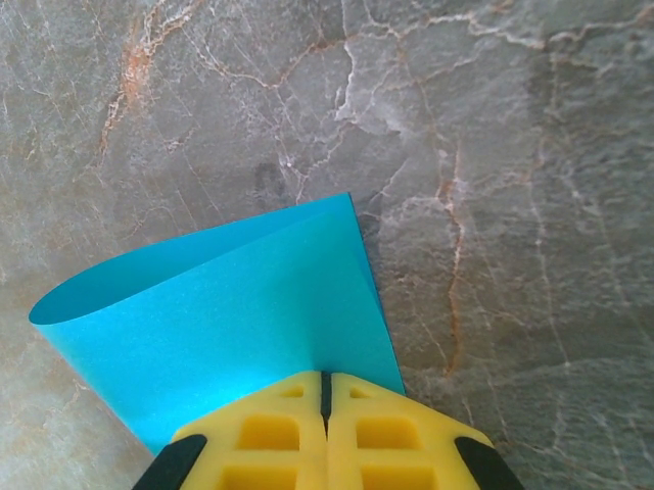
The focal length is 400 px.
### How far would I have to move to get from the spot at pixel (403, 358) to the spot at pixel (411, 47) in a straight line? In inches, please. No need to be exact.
Around 2 in.

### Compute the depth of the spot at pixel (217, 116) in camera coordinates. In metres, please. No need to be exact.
Around 0.09 m.

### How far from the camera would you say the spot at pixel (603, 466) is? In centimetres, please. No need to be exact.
Around 7 cm.

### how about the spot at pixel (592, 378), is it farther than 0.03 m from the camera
Yes.

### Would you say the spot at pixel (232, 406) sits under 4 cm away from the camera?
No.

